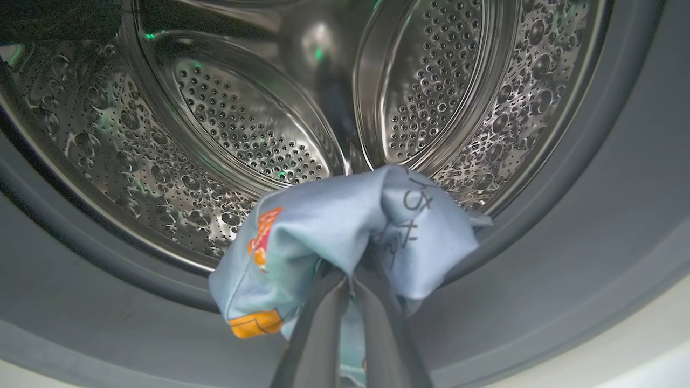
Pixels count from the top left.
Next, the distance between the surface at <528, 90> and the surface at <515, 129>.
Roughly 4.3 cm.
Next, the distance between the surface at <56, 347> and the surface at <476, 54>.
Roughly 48.4 cm.
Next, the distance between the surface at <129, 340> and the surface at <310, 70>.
Roughly 34.5 cm.
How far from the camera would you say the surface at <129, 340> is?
Approximately 13.8 cm.
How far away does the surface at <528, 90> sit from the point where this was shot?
Depth: 28.6 cm.
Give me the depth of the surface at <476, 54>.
Roughly 35.6 cm from the viewpoint.
